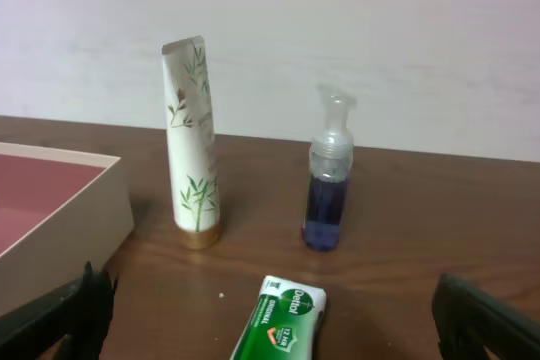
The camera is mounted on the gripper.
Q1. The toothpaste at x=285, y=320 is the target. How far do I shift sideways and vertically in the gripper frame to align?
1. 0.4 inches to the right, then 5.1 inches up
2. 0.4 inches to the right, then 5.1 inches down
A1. 2. 0.4 inches to the right, then 5.1 inches down

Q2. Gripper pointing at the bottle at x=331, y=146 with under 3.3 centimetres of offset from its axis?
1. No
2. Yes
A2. 1. No

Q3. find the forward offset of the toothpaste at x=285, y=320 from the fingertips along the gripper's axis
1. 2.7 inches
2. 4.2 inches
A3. 2. 4.2 inches

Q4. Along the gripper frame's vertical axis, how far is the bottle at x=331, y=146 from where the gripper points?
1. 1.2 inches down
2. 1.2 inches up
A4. 1. 1.2 inches down

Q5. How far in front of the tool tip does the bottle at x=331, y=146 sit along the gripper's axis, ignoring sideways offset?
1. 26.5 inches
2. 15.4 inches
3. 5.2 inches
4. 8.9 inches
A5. 4. 8.9 inches

